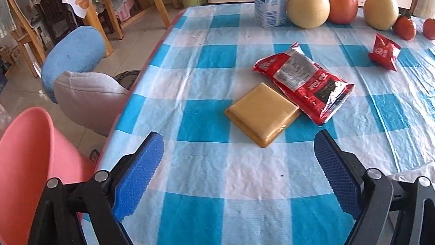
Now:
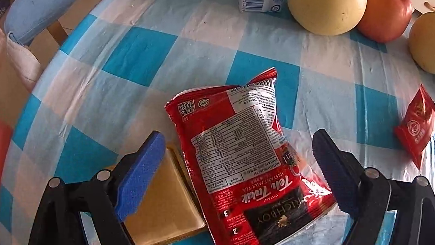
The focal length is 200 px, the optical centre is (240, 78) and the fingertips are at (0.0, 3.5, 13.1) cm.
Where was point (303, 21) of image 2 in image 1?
[300, 22]
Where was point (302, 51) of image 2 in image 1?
[305, 37]
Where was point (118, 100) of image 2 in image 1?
[218, 77]
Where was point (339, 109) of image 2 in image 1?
[335, 55]
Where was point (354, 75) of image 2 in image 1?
[336, 41]
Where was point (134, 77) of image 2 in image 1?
[223, 65]
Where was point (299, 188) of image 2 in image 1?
[332, 78]
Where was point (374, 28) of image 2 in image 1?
[338, 16]
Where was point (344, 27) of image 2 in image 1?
[322, 19]
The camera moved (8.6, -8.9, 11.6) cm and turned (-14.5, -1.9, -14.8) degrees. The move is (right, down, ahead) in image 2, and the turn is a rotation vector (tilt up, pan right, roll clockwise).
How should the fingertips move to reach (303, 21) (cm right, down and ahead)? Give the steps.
In image 1: (300, 22)
Lens distortion: small
Without the rotation = (300, 22) rotated by (14.5, 1.9, 14.8) degrees = (335, -17)
Disparity in y = -17 - 21 = -38 px
Pixels from centre = -17 - 78 = -95 px
Depth = (focal length * move down - pixels from centre * move ahead) / disparity = (200 * (-8.9) - (-95) * 11.6) / (-38) = (-1780 - (-1102)) / (-38) = -678 / (-38) = 17.8 cm
Right of the camera ≈ 6.0 cm
Down from the camera ≈ -5.5 cm
Offset = (right, down, depth) - fingertips = (6.0, -5.5, 17.8) - (0.0, 3.5, 13.1) = (6.0, -9.0, 4.7) cm
Between the fingers? no
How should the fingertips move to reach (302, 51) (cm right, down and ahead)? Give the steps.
In image 1: (305, 37)
Lens distortion: small
Without the rotation = (305, 37) rotated by (14.5, 1.9, 14.8) degrees = (334, 1)
Disparity in y = 1 - 51 = -50 px
Pixels from centre = 1 - 78 = -77 px
Depth = (focal length * move down - pixels from centre * move ahead) / disparity = (200 * (-8.9) - (-77) * 11.6) / (-50) = (-1780 - (-893.2)) / (-50) = -886.8 / (-50) = 17.7 cm
Right of the camera ≈ 5.7 cm
Down from the camera ≈ -2.5 cm
Offset = (right, down, depth) - fingertips = (5.7, -2.5, 17.7) - (0.0, 3.5, 13.1) = (5.7, -6.0, 4.6) cm
Between the fingers? no
